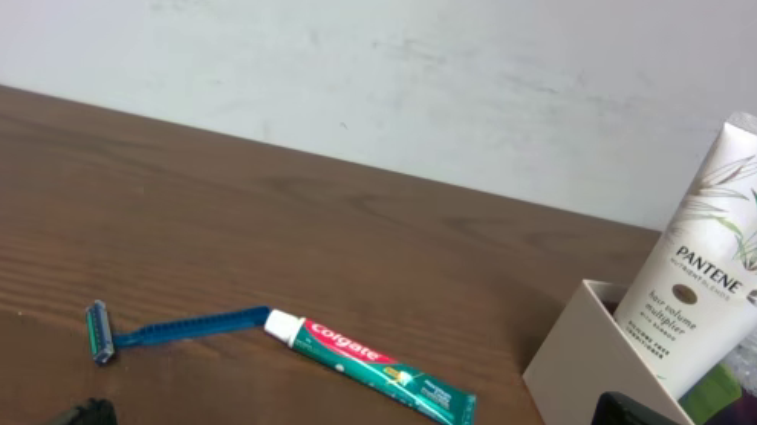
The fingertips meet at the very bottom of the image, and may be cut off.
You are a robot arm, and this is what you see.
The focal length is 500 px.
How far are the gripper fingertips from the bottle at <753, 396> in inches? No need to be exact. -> 11 in
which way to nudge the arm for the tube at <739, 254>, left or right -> Right
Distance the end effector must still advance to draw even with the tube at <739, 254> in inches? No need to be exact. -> 5 in
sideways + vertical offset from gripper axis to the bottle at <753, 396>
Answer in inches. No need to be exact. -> Right: 8 in / down: 4 in
